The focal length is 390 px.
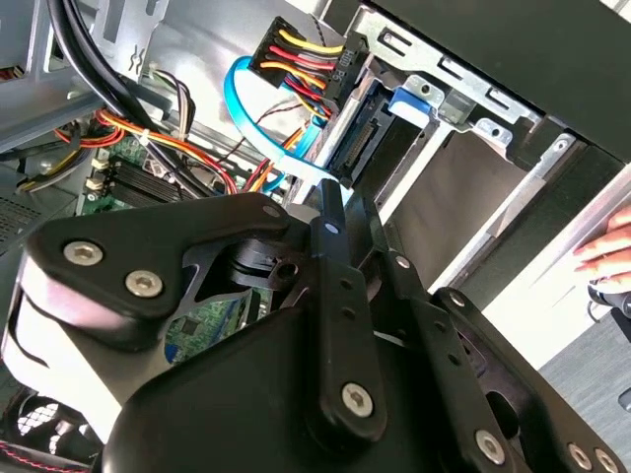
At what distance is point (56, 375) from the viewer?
0.07 metres

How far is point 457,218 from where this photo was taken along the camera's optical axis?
0.24 m

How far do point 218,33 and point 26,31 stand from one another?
0.12m

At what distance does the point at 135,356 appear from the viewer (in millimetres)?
70

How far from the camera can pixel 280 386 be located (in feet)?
0.23

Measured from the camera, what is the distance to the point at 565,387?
1698 mm

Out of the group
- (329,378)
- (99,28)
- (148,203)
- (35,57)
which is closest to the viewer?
(329,378)

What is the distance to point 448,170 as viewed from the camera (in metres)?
0.28

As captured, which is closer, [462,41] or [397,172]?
[462,41]

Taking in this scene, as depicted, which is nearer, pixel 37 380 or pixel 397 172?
pixel 37 380

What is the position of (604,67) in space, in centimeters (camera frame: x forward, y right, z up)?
(13.4, 10.0, 5.8)

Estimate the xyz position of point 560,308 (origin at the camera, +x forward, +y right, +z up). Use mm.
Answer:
(407, 259, -79)

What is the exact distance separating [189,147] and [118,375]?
191 millimetres

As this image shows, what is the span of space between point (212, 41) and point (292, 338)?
0.906ft

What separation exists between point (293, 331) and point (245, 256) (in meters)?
0.03

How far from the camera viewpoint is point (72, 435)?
1.045 feet

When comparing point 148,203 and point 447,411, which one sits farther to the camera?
point 148,203

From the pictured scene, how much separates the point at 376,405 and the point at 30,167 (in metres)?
0.38

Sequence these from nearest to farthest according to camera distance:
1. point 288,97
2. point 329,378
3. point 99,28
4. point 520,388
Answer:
point 329,378 → point 520,388 → point 99,28 → point 288,97

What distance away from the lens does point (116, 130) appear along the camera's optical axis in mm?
279

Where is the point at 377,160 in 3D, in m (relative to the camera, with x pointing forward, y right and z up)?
(0.176, 0.028, 0.033)

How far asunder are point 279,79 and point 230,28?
0.508 ft

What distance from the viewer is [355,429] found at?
0.06m
